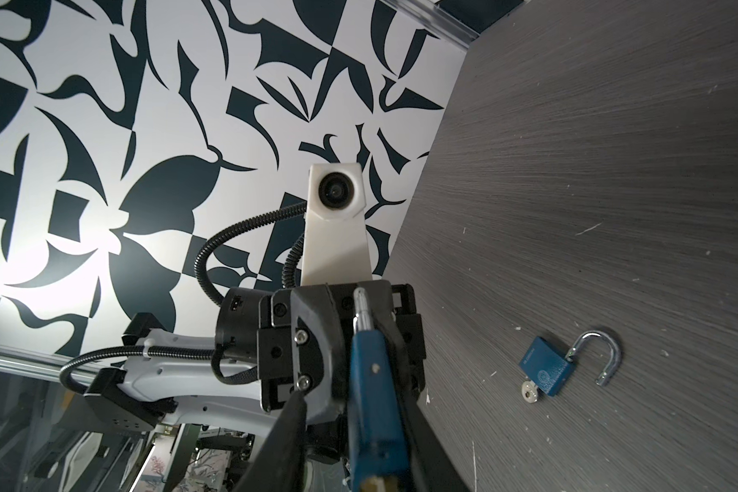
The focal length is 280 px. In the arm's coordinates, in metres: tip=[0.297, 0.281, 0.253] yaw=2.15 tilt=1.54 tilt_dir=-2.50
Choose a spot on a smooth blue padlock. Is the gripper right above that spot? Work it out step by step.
Smooth blue padlock: at (375, 402)
Where the gripper would land: right of the image
Gap right in the image ≈ 0.018 m (measured parallel to the ground, though from here the point appears left of the landing spot)
Gap up in the image ≈ -0.009 m
Image right, in the arm's axes = (cos(yaw), sin(yaw)) = (cos(2.15), sin(2.15)) = (-0.547, 0.837)
Image up, in the arm's axes = (-sin(yaw), cos(yaw)) = (-0.837, -0.547)
Move = gap right × image right + gap up × image up = 0.018 × (-0.547, 0.837) + (-0.009) × (-0.837, -0.547) = (-0.002, 0.020) m
New position = tip + move = (0.297, 0.281) + (-0.002, 0.020) = (0.295, 0.301) m
Distance to move = √((-0.002)² + 0.020²) = 0.02010 m
Lined up (within 0.02 m)? 0.02010 ≥ 0.02, so no
